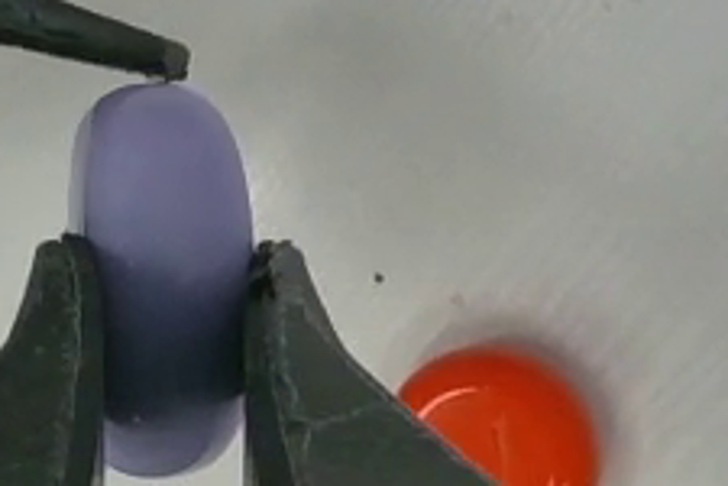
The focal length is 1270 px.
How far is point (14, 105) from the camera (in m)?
0.35
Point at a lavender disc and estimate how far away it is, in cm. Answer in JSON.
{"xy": [163, 218], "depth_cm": 14.1}
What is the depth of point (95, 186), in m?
0.15
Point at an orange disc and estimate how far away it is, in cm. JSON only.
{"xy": [503, 406], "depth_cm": 27.8}
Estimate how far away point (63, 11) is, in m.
0.17
